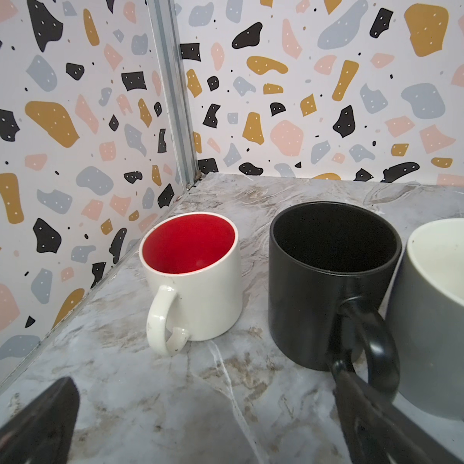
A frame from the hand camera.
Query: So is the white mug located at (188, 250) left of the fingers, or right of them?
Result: left
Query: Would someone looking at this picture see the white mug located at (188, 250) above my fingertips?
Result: yes
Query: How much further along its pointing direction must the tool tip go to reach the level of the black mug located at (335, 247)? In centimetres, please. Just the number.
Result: 12.7
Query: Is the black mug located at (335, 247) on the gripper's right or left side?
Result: right
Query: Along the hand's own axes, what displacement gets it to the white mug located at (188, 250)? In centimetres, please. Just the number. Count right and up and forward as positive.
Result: [-2.0, -3.7, 16.7]
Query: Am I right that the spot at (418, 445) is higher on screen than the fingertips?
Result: no
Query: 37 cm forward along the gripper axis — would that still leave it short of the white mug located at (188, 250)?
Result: no
